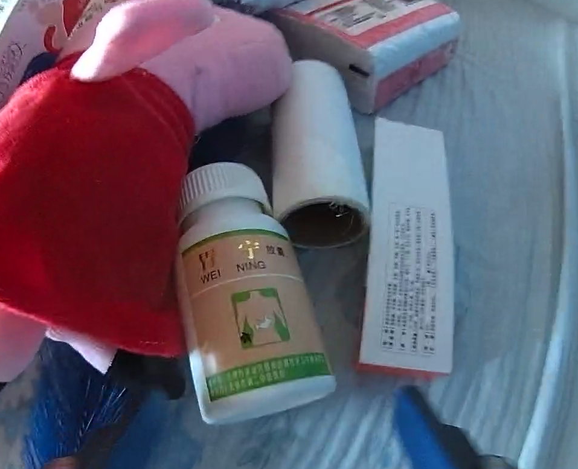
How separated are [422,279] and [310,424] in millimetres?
79

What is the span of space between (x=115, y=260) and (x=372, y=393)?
0.12 meters

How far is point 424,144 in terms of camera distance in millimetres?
189

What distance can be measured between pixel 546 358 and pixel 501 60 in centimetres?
25.6

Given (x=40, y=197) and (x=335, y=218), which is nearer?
(x=40, y=197)

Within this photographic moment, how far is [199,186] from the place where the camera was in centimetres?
14.8

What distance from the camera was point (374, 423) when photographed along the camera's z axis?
0.469 feet

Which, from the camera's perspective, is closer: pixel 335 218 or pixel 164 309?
pixel 164 309

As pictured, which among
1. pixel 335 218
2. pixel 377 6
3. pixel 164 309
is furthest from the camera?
pixel 377 6

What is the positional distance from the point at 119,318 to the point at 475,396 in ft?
0.50

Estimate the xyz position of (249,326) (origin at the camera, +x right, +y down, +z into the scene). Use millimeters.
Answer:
(-13, 29, 117)

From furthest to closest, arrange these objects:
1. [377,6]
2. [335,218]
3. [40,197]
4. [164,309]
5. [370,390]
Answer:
[377,6] → [335,218] → [370,390] → [164,309] → [40,197]

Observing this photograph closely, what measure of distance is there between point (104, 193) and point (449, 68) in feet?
0.87

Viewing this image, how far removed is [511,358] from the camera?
152mm

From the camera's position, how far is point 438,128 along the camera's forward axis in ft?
0.73

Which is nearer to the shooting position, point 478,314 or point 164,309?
point 164,309

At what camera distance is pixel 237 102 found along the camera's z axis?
0.548 ft

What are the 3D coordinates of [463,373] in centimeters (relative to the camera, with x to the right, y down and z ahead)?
(8.2, 6.2, 15.1)

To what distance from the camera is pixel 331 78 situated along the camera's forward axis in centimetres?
19.1

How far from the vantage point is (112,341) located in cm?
10.3

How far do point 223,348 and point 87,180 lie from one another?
6.9 cm

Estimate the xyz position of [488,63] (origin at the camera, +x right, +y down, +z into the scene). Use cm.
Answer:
(17.0, -15.5, 26.4)

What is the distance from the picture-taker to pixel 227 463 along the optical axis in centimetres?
13.6
